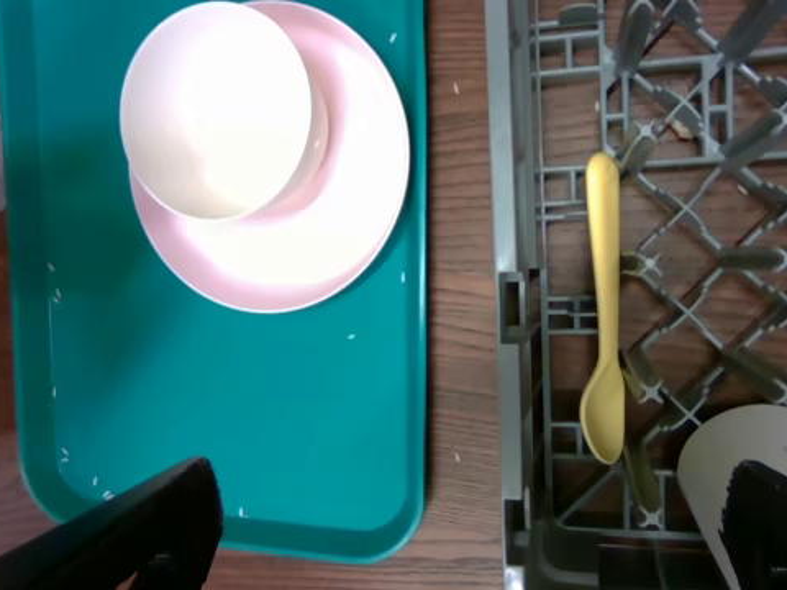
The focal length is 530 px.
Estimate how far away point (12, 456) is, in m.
0.401
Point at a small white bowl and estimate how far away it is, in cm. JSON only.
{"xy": [222, 115], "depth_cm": 33.9}
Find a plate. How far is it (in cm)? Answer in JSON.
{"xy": [272, 261], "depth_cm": 34.1}
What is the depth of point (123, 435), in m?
0.376
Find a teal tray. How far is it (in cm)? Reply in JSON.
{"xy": [164, 377], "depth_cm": 36.6}
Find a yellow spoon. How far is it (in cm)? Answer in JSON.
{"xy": [604, 390], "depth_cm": 26.2}
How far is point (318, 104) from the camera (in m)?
0.311
